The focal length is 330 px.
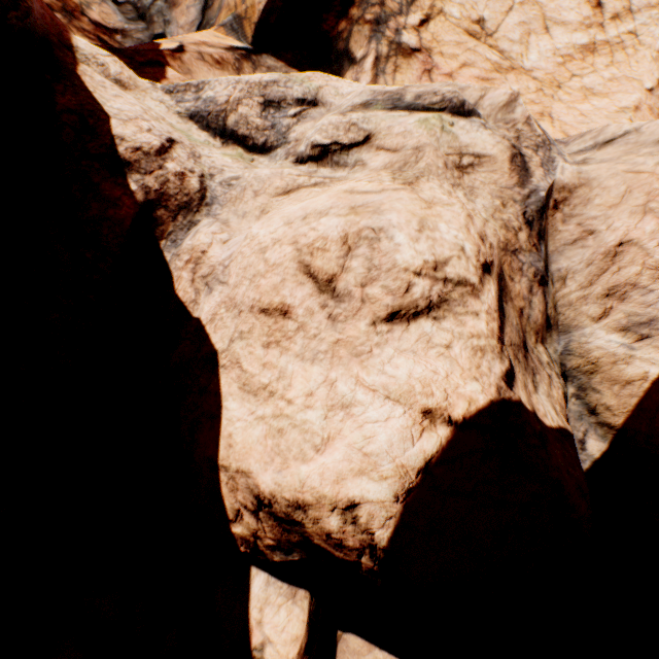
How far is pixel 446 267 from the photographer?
2.35m

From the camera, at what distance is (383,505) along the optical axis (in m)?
2.05

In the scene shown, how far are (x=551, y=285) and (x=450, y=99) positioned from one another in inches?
99.1

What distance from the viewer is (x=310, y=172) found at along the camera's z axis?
433 centimetres

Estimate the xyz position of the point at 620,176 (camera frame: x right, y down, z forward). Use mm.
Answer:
(2964, -1558, 3357)

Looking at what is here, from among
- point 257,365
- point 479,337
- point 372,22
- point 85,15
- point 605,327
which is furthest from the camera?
point 85,15

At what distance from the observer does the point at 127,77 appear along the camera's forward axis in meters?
5.08

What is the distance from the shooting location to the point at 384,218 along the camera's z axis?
96.0 inches

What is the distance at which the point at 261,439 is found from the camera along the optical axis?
253 cm

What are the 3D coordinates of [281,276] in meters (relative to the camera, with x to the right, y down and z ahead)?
(-0.40, -0.44, 2.76)

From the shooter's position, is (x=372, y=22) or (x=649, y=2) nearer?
(x=372, y=22)

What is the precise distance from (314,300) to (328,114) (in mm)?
3627

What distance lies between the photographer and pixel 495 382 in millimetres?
2133

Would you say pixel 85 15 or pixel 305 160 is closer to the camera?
pixel 305 160

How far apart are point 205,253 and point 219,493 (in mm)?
2588

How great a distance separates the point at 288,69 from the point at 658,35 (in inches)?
519

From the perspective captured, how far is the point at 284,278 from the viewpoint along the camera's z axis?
9.04 ft

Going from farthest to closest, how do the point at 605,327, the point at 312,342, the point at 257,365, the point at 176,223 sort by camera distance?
1. the point at 176,223
2. the point at 605,327
3. the point at 257,365
4. the point at 312,342

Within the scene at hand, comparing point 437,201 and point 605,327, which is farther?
point 605,327

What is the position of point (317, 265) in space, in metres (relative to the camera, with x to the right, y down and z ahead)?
(-0.09, -0.51, 2.63)

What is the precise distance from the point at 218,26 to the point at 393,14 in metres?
5.67

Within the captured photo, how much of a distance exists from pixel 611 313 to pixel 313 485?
3.25 meters

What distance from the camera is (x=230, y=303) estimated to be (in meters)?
3.22
